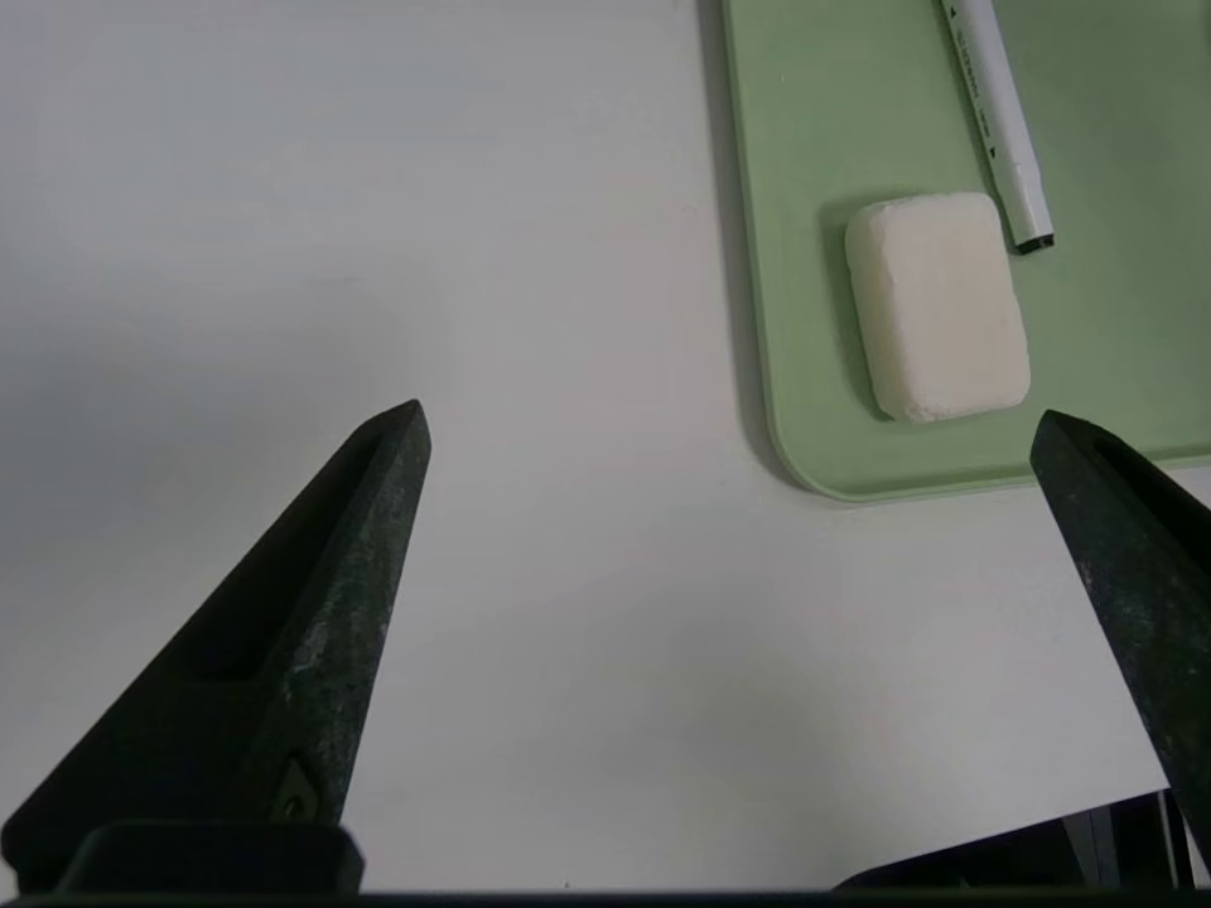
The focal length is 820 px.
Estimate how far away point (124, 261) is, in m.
0.255
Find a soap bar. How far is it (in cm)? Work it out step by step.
Pixel: (927, 260)
Edge pixels: (915, 197), (960, 415)
Size in the image = sqrt((960 - 915)^2 + (415 - 197)^2) = 223 px
Actual size: about 8.4 cm
Distance = focal length * actual size / size in the image = 820 * 8.4 / 223 = 30.9 cm
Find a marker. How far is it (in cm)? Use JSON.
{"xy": [1012, 184], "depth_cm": 33.8}
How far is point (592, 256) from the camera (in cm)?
29.8
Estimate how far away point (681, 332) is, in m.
0.306
